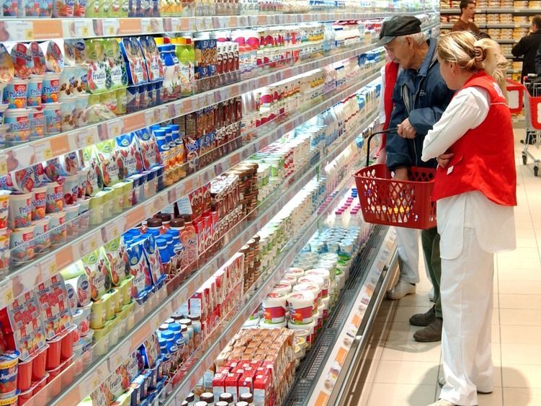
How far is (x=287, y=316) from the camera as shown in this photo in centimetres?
398

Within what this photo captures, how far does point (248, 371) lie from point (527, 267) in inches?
147

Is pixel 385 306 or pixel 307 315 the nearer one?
pixel 307 315

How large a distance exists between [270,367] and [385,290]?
7.66 feet

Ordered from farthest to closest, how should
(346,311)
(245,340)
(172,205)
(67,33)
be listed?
(346,311), (245,340), (172,205), (67,33)

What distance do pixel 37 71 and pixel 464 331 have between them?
252cm

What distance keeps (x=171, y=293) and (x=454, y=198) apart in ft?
5.44

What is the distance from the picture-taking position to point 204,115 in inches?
115

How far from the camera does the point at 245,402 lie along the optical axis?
9.53 feet

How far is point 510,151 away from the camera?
368cm

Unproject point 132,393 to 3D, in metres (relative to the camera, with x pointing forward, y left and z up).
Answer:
(2.33, 0.38, -0.53)

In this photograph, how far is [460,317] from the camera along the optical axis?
12.5 ft

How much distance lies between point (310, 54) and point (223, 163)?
66.0 inches

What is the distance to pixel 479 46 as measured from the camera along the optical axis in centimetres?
366

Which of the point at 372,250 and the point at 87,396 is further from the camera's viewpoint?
the point at 372,250

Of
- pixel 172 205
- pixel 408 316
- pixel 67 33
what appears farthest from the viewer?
pixel 408 316

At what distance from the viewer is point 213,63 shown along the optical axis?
9.78 feet

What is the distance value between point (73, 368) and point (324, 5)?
3232mm

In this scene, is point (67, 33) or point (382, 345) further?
point (382, 345)

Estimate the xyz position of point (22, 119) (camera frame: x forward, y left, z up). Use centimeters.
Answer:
(180, 52, 18)

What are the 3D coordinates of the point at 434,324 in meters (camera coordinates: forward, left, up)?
(4.94, -0.97, -0.72)

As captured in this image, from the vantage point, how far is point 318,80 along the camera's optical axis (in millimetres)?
4782

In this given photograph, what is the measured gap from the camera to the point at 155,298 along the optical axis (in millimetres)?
2443
